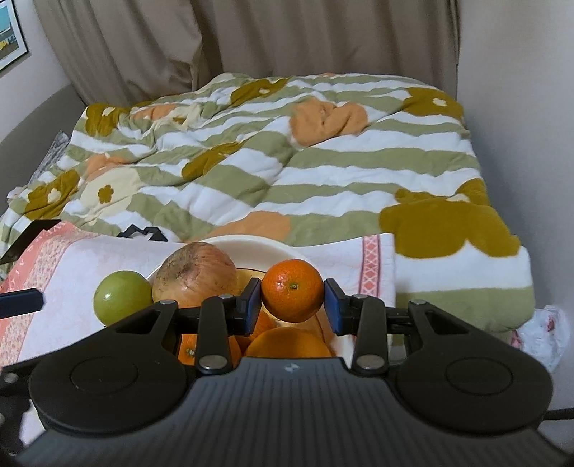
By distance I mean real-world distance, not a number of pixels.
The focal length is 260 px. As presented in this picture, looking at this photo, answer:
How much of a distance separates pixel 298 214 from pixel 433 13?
1036mm

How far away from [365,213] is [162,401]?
0.411 m

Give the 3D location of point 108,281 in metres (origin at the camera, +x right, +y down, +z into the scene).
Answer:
(-0.141, 0.047, 0.170)

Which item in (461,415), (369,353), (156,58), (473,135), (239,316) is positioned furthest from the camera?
(156,58)

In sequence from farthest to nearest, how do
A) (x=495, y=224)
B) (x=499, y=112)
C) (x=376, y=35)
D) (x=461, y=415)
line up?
(x=376, y=35) → (x=499, y=112) → (x=495, y=224) → (x=461, y=415)

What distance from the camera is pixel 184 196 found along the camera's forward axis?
564mm

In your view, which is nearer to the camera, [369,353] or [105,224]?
[369,353]

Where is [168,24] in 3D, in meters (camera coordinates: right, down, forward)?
(-0.553, -0.890, 0.876)

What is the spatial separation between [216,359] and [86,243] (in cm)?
42.1

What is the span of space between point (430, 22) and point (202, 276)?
1.233 metres

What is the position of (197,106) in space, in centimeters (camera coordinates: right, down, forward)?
(-36.8, -45.3, 94.8)

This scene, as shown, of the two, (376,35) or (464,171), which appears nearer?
(464,171)

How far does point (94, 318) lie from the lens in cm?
23.8

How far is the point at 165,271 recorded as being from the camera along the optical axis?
0.188m

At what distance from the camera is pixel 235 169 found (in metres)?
0.592

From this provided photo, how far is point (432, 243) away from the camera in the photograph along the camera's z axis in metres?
0.326

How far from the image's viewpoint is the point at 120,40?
928mm

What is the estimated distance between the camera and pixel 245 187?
1.901ft

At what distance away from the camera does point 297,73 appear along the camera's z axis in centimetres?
114.9

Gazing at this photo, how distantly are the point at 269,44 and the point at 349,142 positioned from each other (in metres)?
0.780

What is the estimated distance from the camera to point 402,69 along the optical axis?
1014mm

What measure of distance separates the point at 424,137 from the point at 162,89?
1255 millimetres
